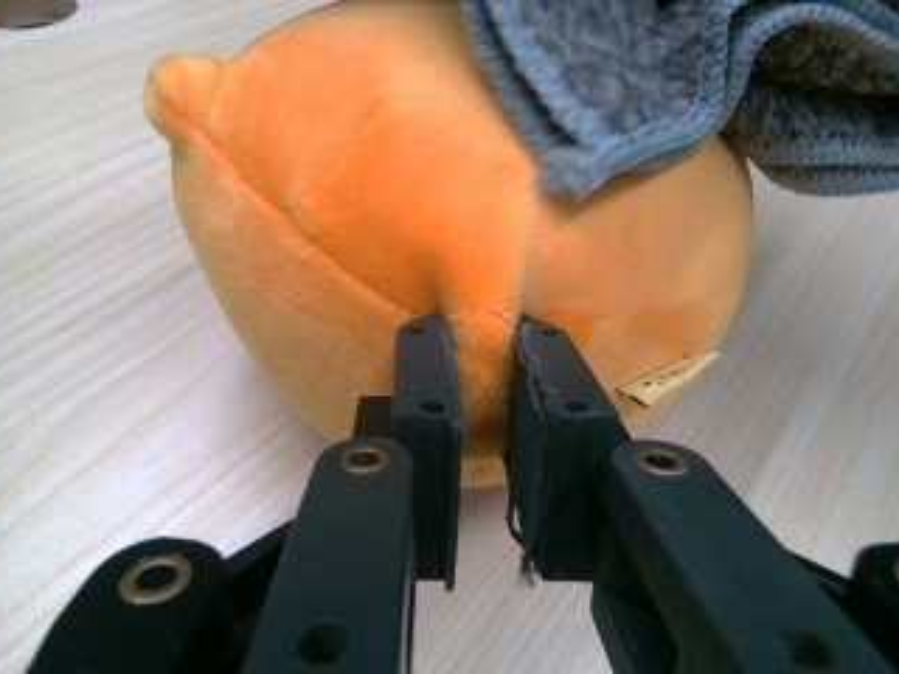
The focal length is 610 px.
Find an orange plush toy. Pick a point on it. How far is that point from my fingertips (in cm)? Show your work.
Where the fingertips would meet: at (476, 377), depth: about 11.4 cm
Orange plush toy: at (369, 214), depth: about 9.5 cm
Ahead = object depth - fingertip depth = 9.5 - 11.4 = -1.9 cm
Right of the fingertips: about -1.8 cm
Down from the fingertips: about -2.6 cm
Total distance = sqrt(ahead^2 + right^2 + down^2) = sqrt((-1.9)^2 + (-1.8)^2 + (-2.6)^2) = 3.7 cm
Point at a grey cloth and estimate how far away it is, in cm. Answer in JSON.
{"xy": [855, 91], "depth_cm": 12.0}
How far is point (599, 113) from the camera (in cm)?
10.1
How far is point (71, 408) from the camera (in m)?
0.17
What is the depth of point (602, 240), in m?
0.10
